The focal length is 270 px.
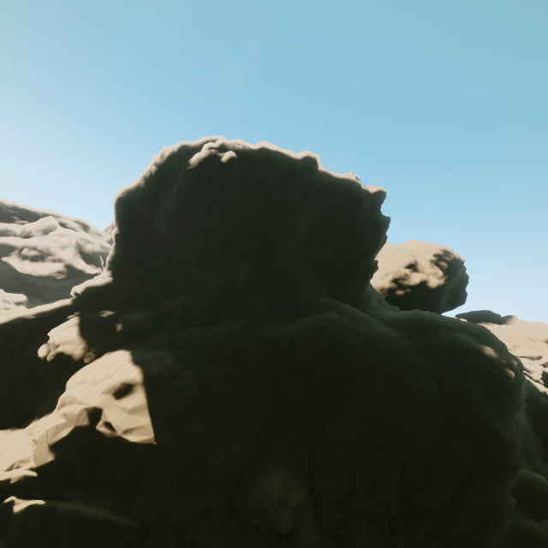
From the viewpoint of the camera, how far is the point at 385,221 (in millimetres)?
40344

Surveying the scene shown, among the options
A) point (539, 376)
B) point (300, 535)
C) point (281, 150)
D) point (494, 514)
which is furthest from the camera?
point (539, 376)

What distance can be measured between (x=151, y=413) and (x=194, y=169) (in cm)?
2266

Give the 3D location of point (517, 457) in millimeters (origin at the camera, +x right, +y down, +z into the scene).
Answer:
(16156, 12181, 18172)

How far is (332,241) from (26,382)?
35039mm

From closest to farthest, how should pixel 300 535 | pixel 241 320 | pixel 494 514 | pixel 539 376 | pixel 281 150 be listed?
1. pixel 300 535
2. pixel 494 514
3. pixel 241 320
4. pixel 281 150
5. pixel 539 376

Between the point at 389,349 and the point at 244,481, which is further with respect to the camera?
the point at 389,349

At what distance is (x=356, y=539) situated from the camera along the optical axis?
17547 millimetres

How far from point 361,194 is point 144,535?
129 ft

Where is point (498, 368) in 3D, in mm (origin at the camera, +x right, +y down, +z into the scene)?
(18175, 7651, 22156)

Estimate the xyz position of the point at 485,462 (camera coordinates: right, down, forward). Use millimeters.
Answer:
(14130, 12640, 18344)

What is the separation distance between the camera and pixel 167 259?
105ft

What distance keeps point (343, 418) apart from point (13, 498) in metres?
22.8

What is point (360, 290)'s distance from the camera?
37688 millimetres

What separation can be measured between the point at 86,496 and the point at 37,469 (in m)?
3.70

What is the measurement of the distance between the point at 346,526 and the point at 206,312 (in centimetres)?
2145

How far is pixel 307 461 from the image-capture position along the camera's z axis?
21562mm

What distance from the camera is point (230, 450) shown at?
20828 mm

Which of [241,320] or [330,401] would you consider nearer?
[330,401]

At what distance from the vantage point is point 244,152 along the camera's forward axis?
97.2ft

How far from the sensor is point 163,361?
24062 mm

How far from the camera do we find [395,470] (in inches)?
730

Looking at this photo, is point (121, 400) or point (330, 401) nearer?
point (121, 400)
